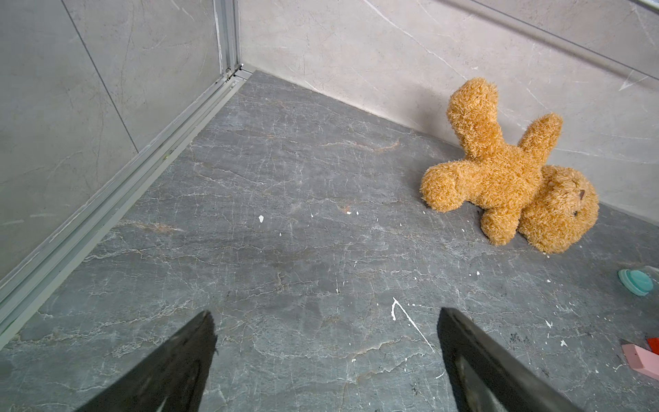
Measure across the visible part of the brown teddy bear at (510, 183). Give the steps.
True size: about 20.6 cm
Endpoints: (485, 234), (543, 116)
Apparent size = sqrt((543 - 485)^2 + (234 - 116)^2) = 131 px
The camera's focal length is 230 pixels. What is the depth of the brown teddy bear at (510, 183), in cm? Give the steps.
Distance = focal length * true size / apparent size = 230 * 20.6 / 131 = 36.2 cm
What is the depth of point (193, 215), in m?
0.291
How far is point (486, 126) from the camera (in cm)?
36.6
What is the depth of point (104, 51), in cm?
27.5
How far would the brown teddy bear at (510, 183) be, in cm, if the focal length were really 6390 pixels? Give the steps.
Distance = focal length * true size / apparent size = 6390 * 20.6 / 131 = 1004.8 cm
